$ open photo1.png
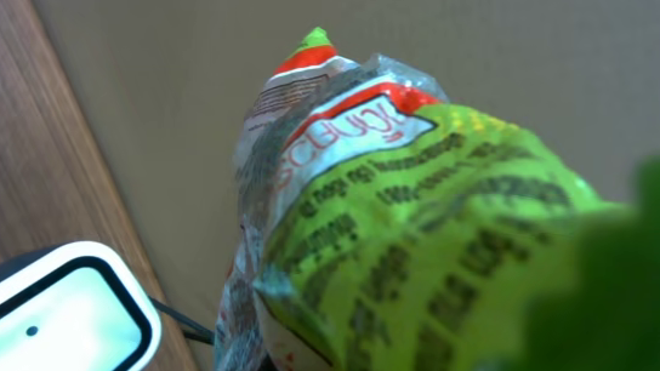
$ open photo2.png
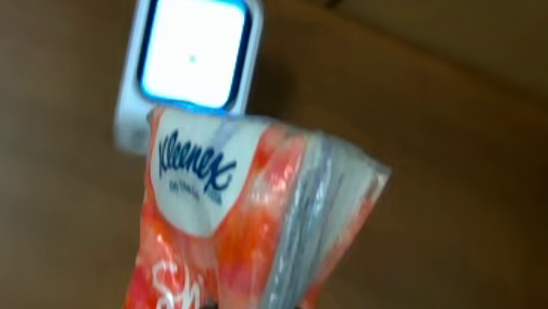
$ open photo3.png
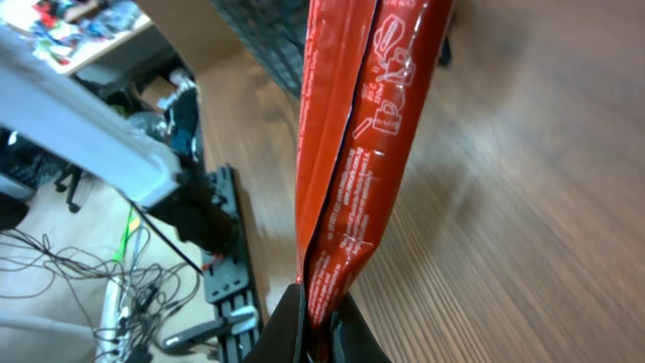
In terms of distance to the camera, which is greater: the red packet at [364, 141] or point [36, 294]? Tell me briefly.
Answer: The more distant is point [36, 294].
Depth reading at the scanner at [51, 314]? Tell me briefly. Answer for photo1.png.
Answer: Looks like 8.0 inches.
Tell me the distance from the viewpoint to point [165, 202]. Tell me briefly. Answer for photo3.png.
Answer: The camera is 14.6 inches from point [165, 202].
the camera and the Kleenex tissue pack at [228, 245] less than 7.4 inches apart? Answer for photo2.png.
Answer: yes
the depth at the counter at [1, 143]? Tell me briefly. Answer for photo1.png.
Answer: Roughly 10.6 inches from the viewpoint.
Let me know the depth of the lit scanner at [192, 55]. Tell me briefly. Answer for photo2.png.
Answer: The depth is 13.4 inches.
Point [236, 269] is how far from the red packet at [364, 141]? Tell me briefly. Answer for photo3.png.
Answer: Just about 16.8 inches.
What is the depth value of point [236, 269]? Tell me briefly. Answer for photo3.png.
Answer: Looks like 17.9 inches.
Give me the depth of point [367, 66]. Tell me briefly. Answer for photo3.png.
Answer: Its depth is about 2.4 inches.
